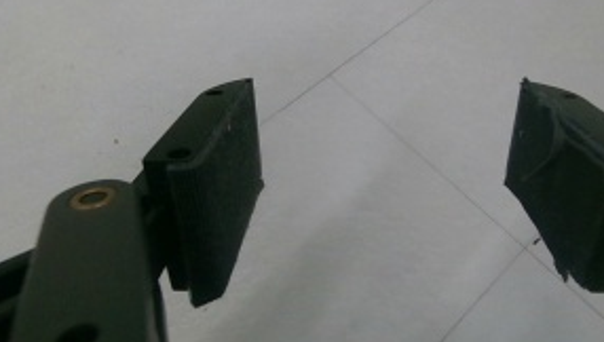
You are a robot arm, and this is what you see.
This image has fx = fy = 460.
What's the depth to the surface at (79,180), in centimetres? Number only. 16.4
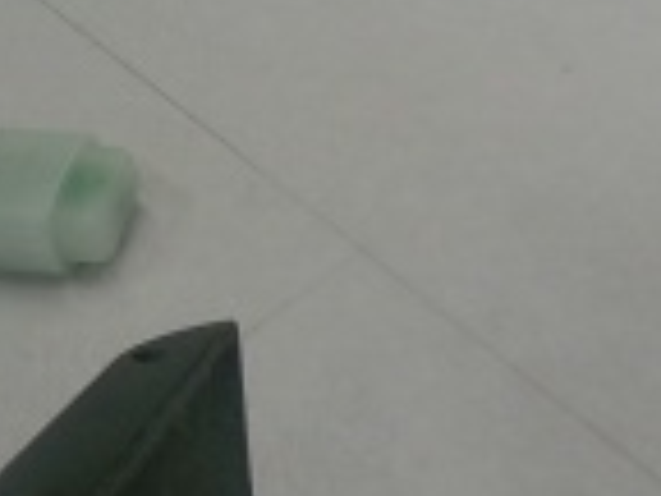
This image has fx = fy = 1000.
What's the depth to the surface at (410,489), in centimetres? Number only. 14.3
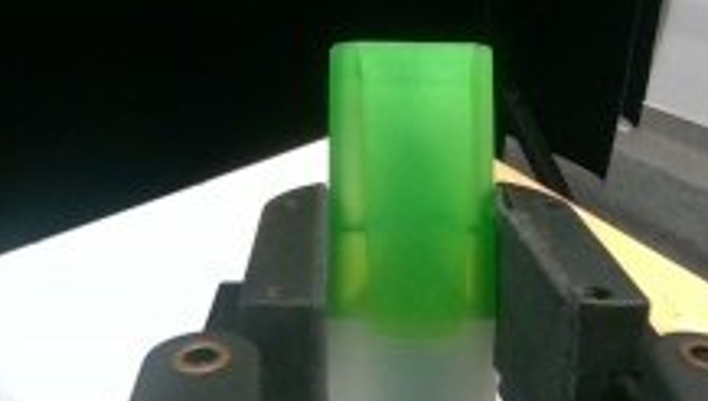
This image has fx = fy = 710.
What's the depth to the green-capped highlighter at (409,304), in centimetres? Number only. 9.0
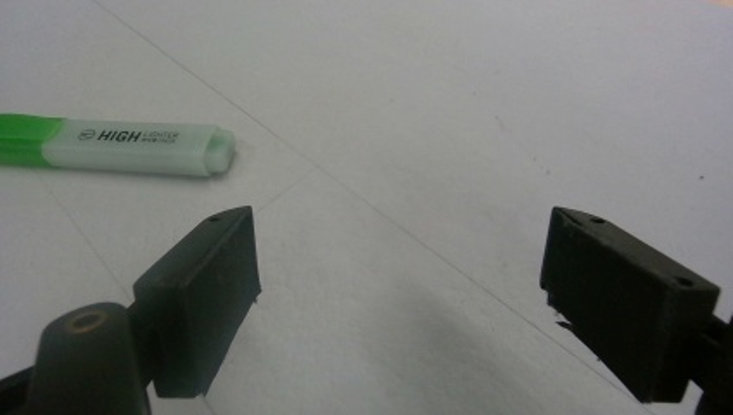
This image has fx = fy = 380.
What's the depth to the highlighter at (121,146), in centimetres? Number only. 16.4
